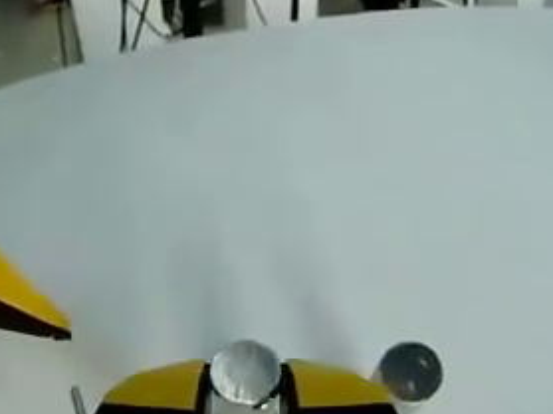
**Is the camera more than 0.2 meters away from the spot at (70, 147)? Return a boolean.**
True

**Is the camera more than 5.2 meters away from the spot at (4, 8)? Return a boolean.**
False

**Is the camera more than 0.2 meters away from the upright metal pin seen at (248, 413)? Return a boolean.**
False

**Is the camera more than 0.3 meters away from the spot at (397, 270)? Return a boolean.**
False

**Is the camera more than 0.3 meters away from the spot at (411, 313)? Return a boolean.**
False

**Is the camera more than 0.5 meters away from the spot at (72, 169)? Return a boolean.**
False

